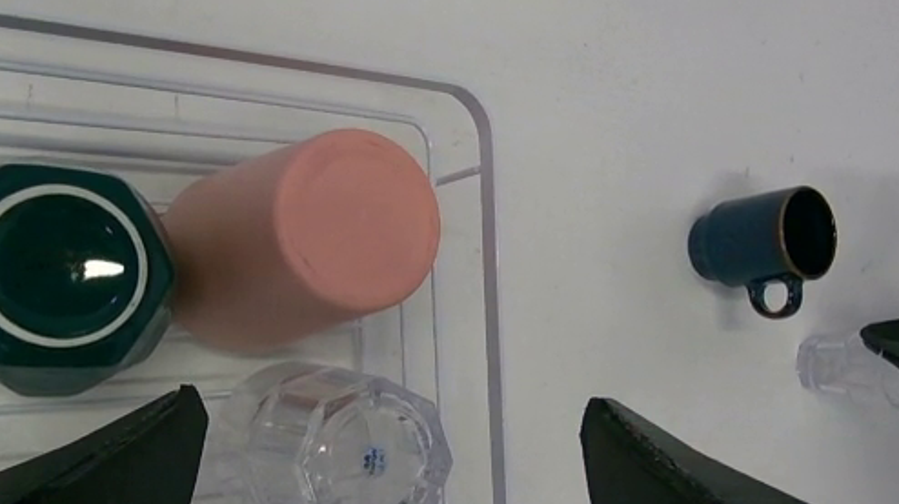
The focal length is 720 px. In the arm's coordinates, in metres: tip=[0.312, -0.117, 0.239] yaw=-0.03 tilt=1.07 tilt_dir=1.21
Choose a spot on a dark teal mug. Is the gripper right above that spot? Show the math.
Dark teal mug: at (44, 275)
Spot straight below the gripper: (172, 396)
Offset right in the picture ~ -0.063 m
Offset up in the picture ~ 0.035 m
Picture right, in the arm's axes = (cos(yaw), sin(yaw)) = (cos(-0.03), sin(-0.03)) = (1.000, -0.030)
Picture up, in the arm's axes = (-sin(yaw), cos(yaw)) = (0.030, 1.000)
Move = offset right * picture right + offset up * picture up = -0.063 * (1.000, -0.030) + 0.035 * (0.030, 1.000) = (-0.062, 0.037) m
New position = tip + move = (0.312, -0.117) + (-0.062, 0.037) = (0.250, -0.080) m
Distance to move = sqrt((-0.062)**2 + 0.037**2) = 0.072 m
Lined up (within 0.02 m)? 0.072 >= 0.02, so no
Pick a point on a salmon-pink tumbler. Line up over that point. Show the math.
Salmon-pink tumbler: at (310, 239)
Spot straight below the gripper: (172, 396)
Offset right in the picture ~ 0.009 m
Offset up in the picture ~ 0.051 m
Picture right, in the arm's axes = (cos(yaw), sin(yaw)) = (cos(-0.03), sin(-0.03)) = (1.000, -0.030)
Picture up, in the arm's axes = (-sin(yaw), cos(yaw)) = (0.030, 1.000)
Move = offset right * picture right + offset up * picture up = 0.009 * (1.000, -0.030) + 0.051 * (0.030, 1.000) = (0.011, 0.051) m
New position = tip + move = (0.312, -0.117) + (0.011, 0.051) = (0.323, -0.066) m
Distance to move = sqrt(0.011**2 + 0.051**2) = 0.052 m
Lined up before moving (within 0.02 m)? 0.052 >= 0.02, so no
